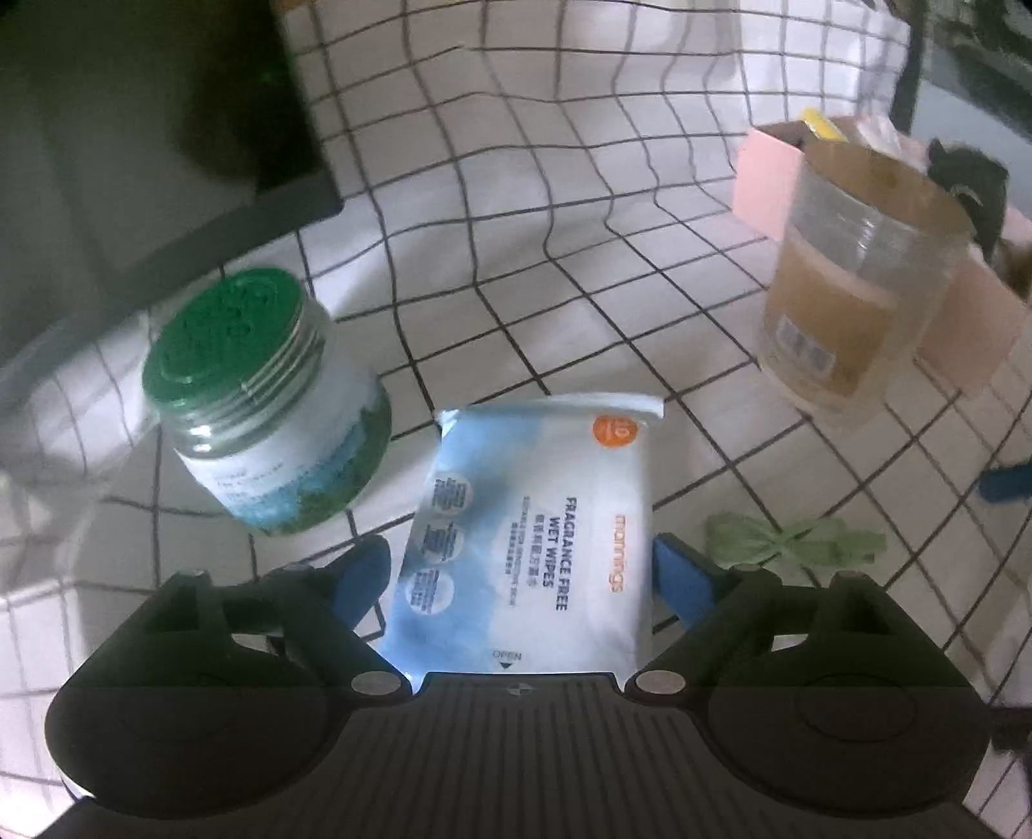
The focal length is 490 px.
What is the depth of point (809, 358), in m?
0.167
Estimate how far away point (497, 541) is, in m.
0.144
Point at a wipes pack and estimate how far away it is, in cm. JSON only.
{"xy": [528, 566], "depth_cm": 14.0}
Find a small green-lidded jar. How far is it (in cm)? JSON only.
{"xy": [256, 392], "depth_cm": 13.0}
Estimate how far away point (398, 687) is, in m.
0.062
